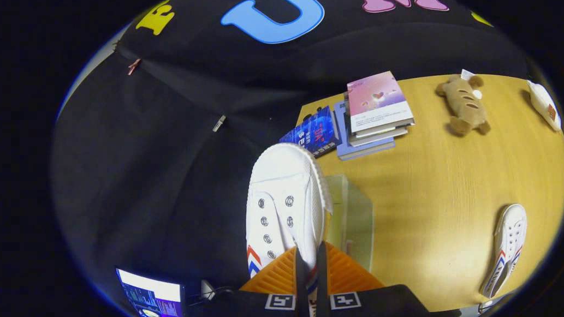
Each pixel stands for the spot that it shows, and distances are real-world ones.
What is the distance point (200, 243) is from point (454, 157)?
3.517 ft

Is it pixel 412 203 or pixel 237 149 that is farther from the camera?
pixel 237 149

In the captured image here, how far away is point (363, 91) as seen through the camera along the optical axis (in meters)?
0.47

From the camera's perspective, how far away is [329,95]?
2.656ft

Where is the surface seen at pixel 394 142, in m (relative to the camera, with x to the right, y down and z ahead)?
(0.294, -0.057, 0.408)

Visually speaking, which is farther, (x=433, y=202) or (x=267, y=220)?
(x=433, y=202)

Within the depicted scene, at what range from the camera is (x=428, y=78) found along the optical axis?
0.42 metres

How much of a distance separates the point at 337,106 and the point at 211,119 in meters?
0.71

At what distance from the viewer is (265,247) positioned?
14.5cm

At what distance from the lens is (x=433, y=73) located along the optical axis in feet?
1.40

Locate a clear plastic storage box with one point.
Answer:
[354,217]

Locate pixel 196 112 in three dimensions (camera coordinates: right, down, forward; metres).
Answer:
(-0.500, -0.307, 0.920)

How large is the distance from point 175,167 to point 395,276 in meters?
0.99

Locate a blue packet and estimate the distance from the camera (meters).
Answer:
[313, 132], 0.579 meters

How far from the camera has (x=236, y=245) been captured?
0.84 metres

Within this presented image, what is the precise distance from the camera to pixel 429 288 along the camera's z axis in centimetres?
17.0

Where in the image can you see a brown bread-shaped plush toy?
(463, 105)

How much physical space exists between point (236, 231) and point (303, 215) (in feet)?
2.91

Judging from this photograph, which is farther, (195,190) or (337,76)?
(195,190)

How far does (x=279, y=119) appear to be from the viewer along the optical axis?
1070 mm

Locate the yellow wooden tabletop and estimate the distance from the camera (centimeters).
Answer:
[433,190], 28.7 centimeters
